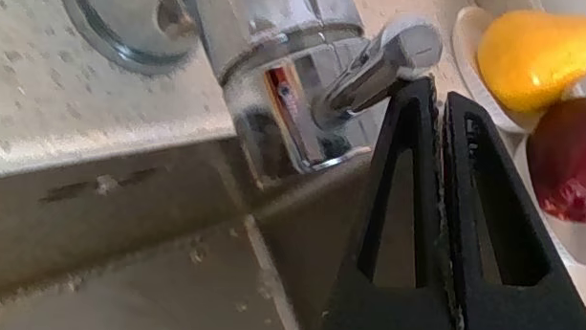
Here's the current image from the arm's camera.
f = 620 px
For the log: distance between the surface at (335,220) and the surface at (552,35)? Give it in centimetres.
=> I get 22.2 cm.
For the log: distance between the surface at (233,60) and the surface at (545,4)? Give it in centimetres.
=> I get 40.8 cm.
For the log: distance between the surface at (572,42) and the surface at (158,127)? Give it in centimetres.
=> I get 33.1 cm.
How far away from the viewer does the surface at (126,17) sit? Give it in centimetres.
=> It's 22.0 cm away.
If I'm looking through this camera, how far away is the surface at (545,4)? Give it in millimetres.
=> Maybe 505 mm.
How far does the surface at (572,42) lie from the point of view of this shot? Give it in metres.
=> About 0.427 m from the camera.
